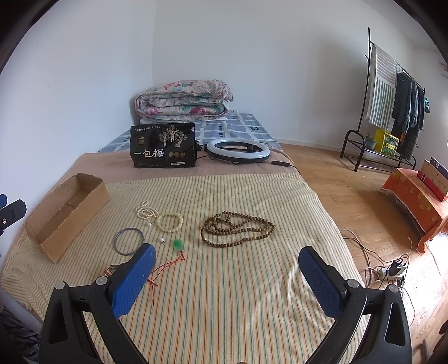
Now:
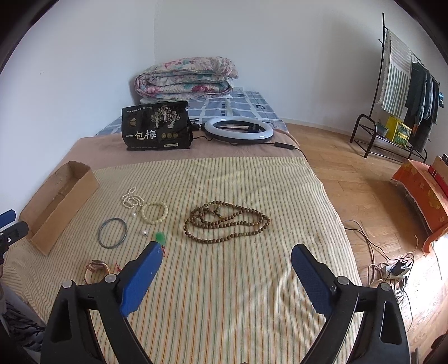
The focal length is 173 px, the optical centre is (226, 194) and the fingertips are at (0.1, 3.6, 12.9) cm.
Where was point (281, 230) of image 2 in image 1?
[285, 234]
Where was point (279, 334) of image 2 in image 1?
[294, 321]
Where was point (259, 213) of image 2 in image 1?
[265, 221]
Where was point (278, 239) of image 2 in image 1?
[283, 241]
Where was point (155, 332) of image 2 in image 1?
[179, 329]
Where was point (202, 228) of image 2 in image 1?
[216, 235]
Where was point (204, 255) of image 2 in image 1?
[221, 257]
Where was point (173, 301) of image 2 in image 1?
[196, 299]
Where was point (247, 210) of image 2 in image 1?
[254, 218]
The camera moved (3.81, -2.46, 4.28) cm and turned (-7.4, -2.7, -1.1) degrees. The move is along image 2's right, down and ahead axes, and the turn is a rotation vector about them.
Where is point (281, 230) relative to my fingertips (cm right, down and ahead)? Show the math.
Same point in image 1: (285, 234)
Lens distortion: small
With the camera's turn undone = (285, 234) rotated by (7.4, 2.7, 1.1) degrees = (292, 213)
Shift in y = 213 - 230 = -17 px
Pixels from centre = 213 - 194 = 19 px
Depth = (focal length × move down - pixels from centre × move ahead) / shift = (173 × (-2.46) - 19 × 4.28) / (-17) = (-425.58 - 81.32) / (-17) = -506.9 / (-17) = 29.8 cm
Right of the camera ≈ 10.0 cm
Down from the camera ≈ 6.6 cm
Offset = (right, down, depth) - fingertips = (10.0, 6.6, 29.8) - (0.1, 3.6, 12.9) = (9.9, 3.0, 16.9) cm
Between the fingers? no
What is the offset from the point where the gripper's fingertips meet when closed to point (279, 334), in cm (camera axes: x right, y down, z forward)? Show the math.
Same point in image 1: (294, 321)
Lens distortion: too large to triangulate
Estimated depth ≈ 17.4 cm
Right of the camera ≈ 7.4 cm
Down from the camera ≈ 19.7 cm
Offset = (right, down, depth) - fingertips = (7.4, 19.7, 17.4) - (0.1, 3.6, 12.9) = (7.3, 16.1, 4.5) cm
Between the fingers? no
